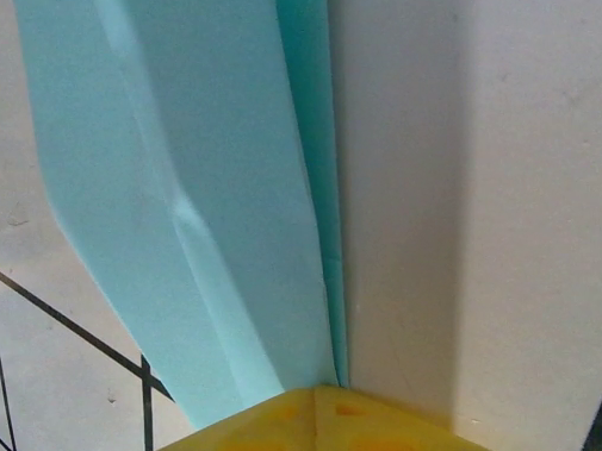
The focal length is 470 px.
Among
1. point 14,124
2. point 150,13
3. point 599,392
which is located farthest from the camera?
point 14,124

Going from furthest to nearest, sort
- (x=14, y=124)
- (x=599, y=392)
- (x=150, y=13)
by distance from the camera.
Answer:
(x=14, y=124)
(x=150, y=13)
(x=599, y=392)

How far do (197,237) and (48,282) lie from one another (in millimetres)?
79

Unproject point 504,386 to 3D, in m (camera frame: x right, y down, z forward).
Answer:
(0.031, 0.024, 0.070)

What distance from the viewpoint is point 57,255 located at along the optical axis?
14.3cm

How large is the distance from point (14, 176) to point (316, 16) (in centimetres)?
12.0

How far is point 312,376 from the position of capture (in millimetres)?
92

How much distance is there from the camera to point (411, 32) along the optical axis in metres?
0.066

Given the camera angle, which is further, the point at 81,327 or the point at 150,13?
the point at 81,327

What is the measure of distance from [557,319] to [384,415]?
0.100ft

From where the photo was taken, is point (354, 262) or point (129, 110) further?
point (129, 110)

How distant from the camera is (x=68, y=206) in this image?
0.130m

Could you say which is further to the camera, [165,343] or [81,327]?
[81,327]

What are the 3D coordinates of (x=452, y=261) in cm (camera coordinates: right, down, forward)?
(2.3, 0.5, 7.0)

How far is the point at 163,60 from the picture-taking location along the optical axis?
93mm

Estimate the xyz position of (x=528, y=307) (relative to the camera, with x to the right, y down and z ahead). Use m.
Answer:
(0.032, 0.012, 0.065)

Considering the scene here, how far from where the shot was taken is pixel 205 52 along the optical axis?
87mm

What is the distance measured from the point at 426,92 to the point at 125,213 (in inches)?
3.14

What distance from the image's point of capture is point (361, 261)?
0.079m

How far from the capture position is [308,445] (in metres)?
0.067

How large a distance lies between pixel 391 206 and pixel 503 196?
17mm

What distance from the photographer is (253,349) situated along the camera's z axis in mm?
100

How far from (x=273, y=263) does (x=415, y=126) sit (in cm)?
3.8
